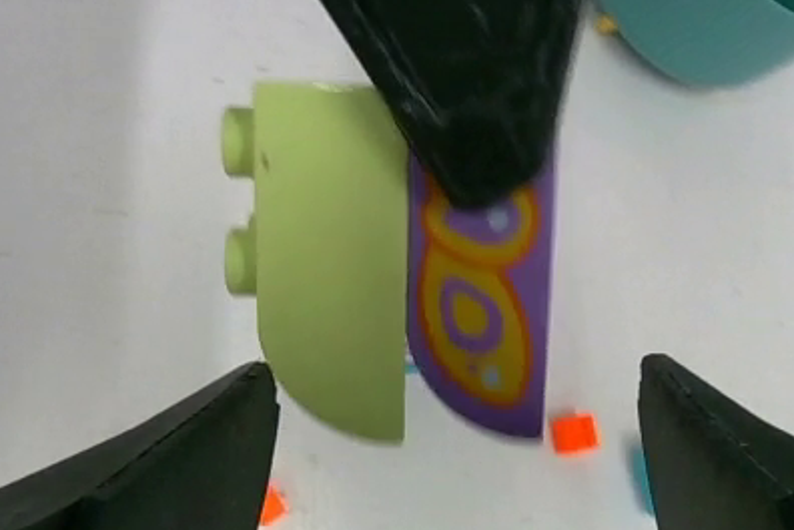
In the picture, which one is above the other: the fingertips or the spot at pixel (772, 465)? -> The fingertips appear above the spot at pixel (772, 465) in the picture.
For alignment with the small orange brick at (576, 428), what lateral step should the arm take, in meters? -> About 0.046 meters right.
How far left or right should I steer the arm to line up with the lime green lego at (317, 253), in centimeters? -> Looks like 1.7 centimeters left.
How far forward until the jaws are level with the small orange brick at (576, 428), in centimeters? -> 9.4 centimeters ahead.
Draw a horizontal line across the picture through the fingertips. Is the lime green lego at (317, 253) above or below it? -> In the picture, the lime green lego at (317, 253) is above the fingertips.
